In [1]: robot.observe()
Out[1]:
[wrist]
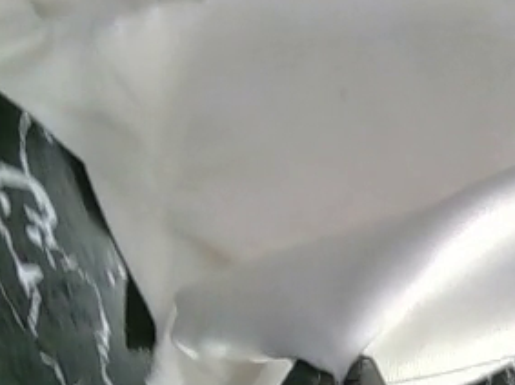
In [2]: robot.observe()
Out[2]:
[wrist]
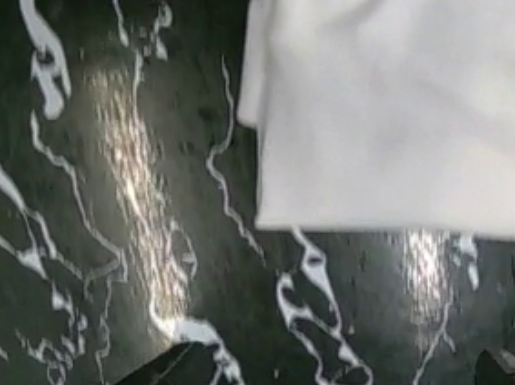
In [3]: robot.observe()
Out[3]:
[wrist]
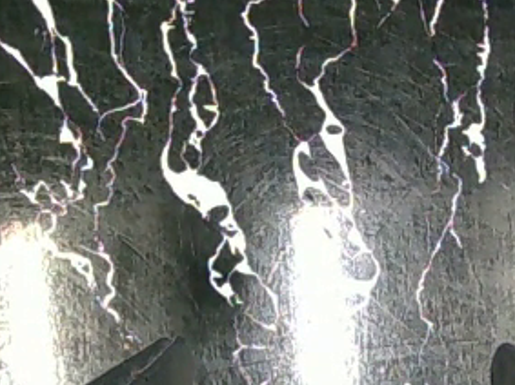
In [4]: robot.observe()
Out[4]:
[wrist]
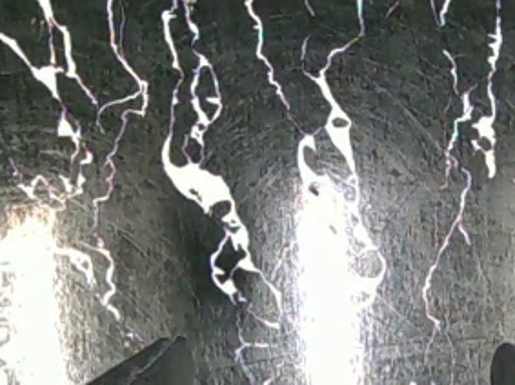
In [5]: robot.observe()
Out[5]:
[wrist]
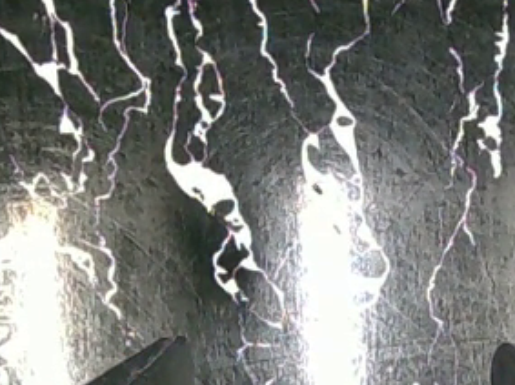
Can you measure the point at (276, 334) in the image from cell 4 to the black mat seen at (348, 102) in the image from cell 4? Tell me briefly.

Roughly 10.3 cm.

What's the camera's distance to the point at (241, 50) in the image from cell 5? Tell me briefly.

29.4 cm or so.

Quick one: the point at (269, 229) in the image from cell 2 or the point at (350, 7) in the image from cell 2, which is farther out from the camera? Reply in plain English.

Looks like the point at (269, 229) in the image from cell 2.

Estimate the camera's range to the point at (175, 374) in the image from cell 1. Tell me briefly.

30.2 cm from the camera.

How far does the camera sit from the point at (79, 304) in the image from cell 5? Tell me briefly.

Around 28.9 cm.

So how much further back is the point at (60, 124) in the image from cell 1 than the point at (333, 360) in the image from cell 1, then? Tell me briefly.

About 13.2 cm.

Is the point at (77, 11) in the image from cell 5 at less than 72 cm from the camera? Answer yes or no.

yes

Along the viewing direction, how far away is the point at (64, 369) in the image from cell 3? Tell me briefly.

Around 29.6 cm.

